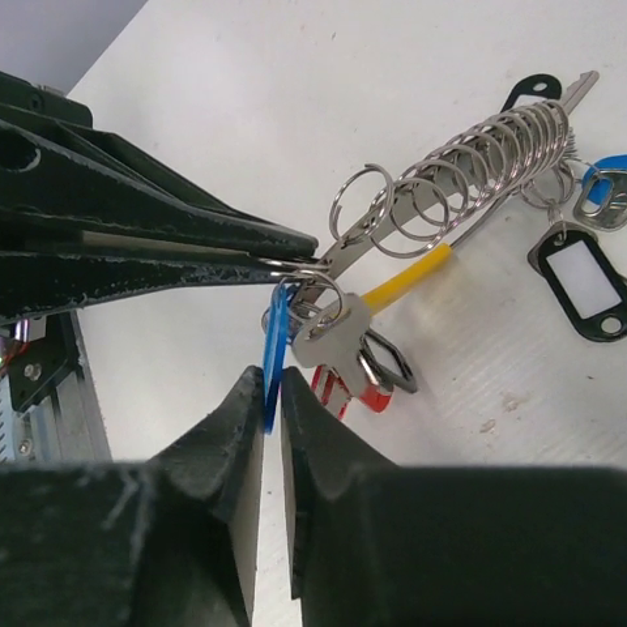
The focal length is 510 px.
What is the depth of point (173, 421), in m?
0.294
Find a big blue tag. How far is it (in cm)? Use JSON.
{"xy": [277, 325], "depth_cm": 13.0}
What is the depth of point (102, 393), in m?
0.339
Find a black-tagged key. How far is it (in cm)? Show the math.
Position in the image: (593, 294)
Endpoints: (550, 230), (621, 337)
Span in the image = √((621 − 550)² + (337 − 230)²) = 128 px
Actual span ≈ 5.1 cm
Distance = focal length × actual span / span in the image = 510 × 5.1 / 128 = 20.3 cm
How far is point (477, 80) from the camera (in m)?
0.258
